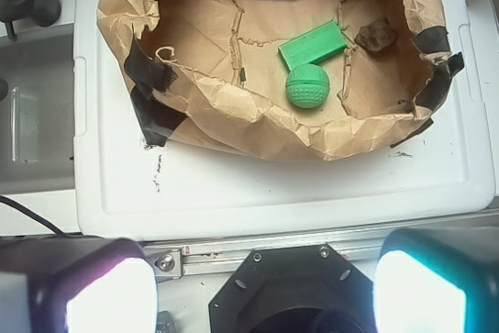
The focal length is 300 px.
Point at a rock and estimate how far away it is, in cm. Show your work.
Position in the image: (376, 36)
Edge pixels: (360, 46), (389, 26)
Span in pixels = sqrt((389 - 360)^2 + (46 - 26)^2) = 35 px
Physical span: about 3.2 cm
Depth = focal length * physical span / span in pixels = 300 * 3.2 / 35 = 27.4 cm
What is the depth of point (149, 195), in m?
0.29
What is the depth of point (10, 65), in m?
0.33
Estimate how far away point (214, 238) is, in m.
0.29
